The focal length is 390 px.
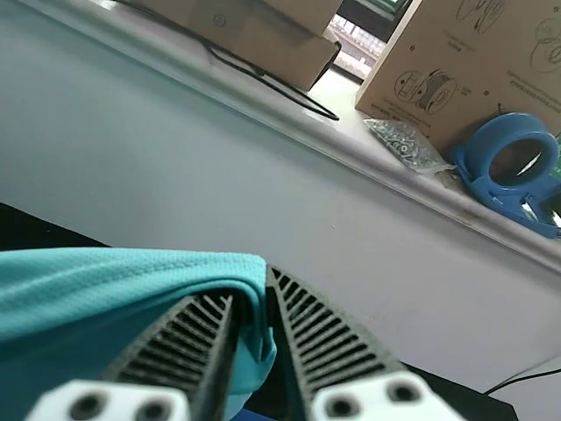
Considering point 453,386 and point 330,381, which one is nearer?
point 330,381

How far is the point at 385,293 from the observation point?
20.11 inches

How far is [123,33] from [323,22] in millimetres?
183

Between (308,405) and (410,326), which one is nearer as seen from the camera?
(308,405)

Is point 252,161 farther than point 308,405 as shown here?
Yes

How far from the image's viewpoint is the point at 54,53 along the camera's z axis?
1.218 ft

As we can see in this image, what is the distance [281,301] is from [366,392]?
39mm

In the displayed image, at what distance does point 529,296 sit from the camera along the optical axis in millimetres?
482

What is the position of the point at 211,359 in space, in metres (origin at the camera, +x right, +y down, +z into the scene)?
(-0.018, 0.034, 0.090)

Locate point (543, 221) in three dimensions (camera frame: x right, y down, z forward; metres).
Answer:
(0.268, 0.011, 0.424)

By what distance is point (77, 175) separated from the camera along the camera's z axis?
1.506 ft

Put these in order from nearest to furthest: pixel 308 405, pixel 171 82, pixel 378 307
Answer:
pixel 308 405 < pixel 171 82 < pixel 378 307

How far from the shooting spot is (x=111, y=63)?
0.37 meters

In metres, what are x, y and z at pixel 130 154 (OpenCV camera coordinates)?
(-0.179, -0.062, 0.435)

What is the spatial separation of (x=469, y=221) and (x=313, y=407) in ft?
1.31

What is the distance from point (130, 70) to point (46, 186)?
0.20 m

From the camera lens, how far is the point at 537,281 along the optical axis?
1.532ft

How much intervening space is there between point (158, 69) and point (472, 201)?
336mm

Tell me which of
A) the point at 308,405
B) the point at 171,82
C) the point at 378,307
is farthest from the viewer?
the point at 378,307

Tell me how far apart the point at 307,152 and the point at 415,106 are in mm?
121

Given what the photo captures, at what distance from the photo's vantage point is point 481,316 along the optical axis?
0.51 meters

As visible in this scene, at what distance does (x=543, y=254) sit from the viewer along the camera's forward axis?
0.44m

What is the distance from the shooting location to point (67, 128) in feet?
1.39
